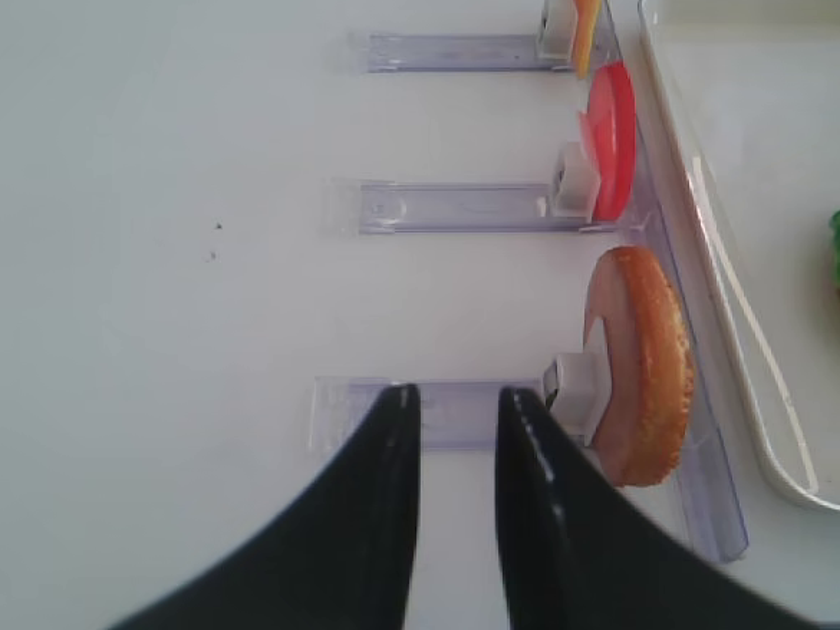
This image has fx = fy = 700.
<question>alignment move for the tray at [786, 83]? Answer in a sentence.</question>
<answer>Before approaching the tray at [786, 83], the arm must first move 8.1 inches to the right and 0.3 inches up.</answer>
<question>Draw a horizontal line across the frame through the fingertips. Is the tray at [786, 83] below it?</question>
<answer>No.</answer>
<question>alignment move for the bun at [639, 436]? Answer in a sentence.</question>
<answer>Before approaching the bun at [639, 436], the arm must first move 2.4 inches to the right and 2.7 inches down.</answer>
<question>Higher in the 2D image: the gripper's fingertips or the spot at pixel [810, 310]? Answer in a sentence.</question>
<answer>The spot at pixel [810, 310] is higher in the 2D image.</answer>
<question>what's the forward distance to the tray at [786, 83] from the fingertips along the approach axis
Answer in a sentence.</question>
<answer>The tray at [786, 83] lies ahead of the gripper tips, along the gripper axis, by 13.2 inches.</answer>
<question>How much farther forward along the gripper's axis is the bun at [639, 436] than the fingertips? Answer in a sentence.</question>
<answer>The approach-axis offset between the TCP and the bun at [639, 436] is 3.5 inches.</answer>
